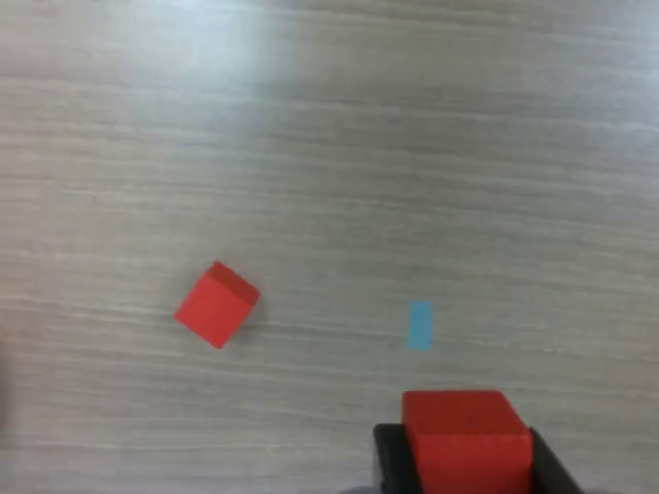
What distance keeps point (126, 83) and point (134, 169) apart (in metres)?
0.04

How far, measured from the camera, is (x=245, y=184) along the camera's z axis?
288 mm

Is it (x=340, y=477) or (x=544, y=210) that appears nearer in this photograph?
(x=544, y=210)

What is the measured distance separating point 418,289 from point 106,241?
0.485 ft

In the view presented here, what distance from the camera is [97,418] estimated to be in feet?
1.03

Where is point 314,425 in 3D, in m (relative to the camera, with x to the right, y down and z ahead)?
(-0.007, 0.087, 0.311)

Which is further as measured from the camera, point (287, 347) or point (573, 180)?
point (287, 347)

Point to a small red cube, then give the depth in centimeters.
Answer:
(465, 440), 13.8 centimeters

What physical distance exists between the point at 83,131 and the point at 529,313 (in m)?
0.22

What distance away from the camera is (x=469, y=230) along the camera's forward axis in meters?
0.29

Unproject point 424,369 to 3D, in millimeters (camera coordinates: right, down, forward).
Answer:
(46, 58, 302)

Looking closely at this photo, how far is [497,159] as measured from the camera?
0.28m

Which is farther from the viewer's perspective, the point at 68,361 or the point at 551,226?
the point at 68,361

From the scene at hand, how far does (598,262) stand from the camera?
289mm

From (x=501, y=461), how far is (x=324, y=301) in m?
0.17

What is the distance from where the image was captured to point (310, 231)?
29.1cm

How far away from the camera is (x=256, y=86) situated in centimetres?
27.9

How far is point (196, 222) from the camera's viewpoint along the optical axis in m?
0.29
